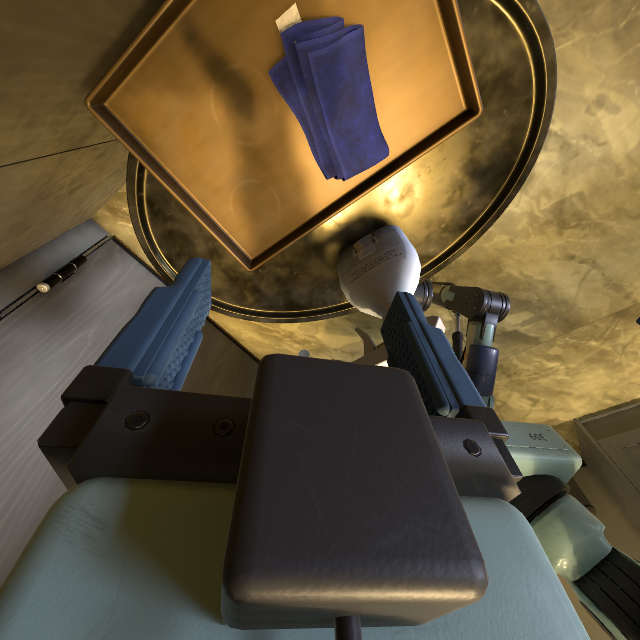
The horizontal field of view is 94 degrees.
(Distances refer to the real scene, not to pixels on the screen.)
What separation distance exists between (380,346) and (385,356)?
0.073ft

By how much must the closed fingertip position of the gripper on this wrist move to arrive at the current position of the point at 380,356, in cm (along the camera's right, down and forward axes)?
(6.8, 4.7, 13.0)

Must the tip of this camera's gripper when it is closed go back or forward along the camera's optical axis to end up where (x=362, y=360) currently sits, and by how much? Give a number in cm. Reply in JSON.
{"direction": "forward", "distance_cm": 14.1}

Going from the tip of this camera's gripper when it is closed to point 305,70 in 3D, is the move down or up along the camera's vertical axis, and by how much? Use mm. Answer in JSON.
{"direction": "up", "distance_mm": 245}

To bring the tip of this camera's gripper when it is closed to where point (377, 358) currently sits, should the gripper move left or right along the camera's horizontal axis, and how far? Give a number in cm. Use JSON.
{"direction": "right", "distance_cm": 6.5}

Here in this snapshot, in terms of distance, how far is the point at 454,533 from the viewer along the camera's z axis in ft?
0.122

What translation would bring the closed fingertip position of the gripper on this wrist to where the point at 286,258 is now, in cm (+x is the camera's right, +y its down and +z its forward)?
(-4.4, -8.5, 30.7)

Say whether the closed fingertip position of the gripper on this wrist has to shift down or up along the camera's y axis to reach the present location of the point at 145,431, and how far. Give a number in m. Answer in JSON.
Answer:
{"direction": "down", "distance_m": 0.035}

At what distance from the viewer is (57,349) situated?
27.53 inches

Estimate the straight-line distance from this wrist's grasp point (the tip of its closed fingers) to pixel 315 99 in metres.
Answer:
0.280

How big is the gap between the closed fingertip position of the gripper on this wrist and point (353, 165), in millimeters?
271

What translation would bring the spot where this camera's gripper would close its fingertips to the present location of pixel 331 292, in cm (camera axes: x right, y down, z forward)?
(2.8, -3.6, 34.9)

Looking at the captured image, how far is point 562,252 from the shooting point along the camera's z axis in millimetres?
1111

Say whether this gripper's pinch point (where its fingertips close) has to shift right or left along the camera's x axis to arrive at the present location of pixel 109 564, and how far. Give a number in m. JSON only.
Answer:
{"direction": "left", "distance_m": 0.022}

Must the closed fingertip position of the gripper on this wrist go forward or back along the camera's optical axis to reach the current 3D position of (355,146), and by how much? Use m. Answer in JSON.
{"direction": "forward", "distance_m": 0.191}

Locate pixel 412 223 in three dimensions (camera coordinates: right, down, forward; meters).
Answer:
(0.138, -0.144, 0.438)

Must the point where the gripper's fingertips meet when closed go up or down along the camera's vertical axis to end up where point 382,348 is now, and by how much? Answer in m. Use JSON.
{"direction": "down", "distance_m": 0.040}

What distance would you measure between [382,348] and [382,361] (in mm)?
16

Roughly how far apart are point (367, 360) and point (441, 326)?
0.078 meters

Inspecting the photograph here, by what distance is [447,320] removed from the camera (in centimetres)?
128.9
